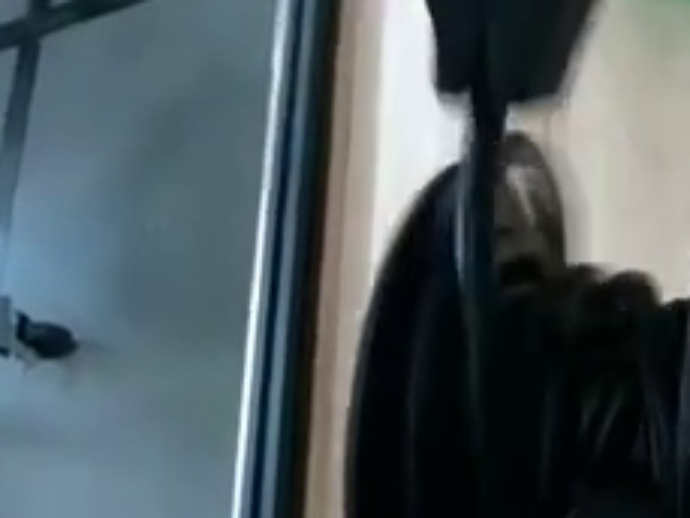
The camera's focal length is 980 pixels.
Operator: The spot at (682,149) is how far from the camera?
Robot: Around 0.40 m
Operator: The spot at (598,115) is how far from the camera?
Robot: Around 0.43 m
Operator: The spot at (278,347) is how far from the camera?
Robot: Around 0.49 m
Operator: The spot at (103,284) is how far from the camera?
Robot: Around 1.95 m
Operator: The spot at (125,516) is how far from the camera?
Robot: Around 1.72 m
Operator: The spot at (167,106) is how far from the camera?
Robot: Around 2.03 m
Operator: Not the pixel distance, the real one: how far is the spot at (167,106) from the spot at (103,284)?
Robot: Around 0.36 m
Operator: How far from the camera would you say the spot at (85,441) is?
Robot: Around 1.84 m
